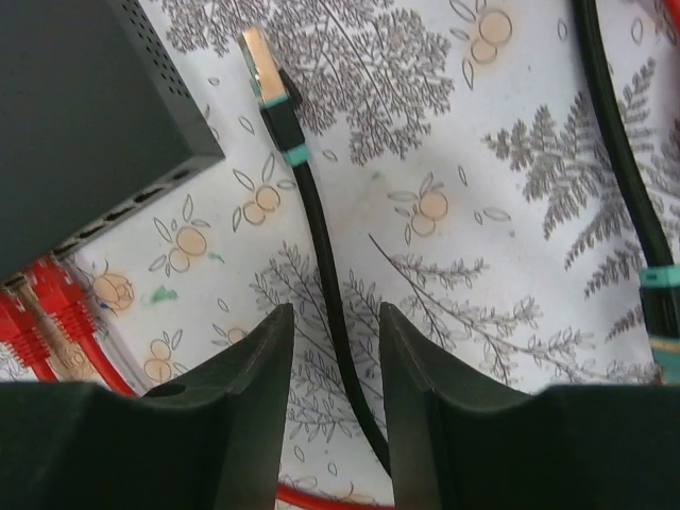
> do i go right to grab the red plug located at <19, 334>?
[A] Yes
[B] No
[B]
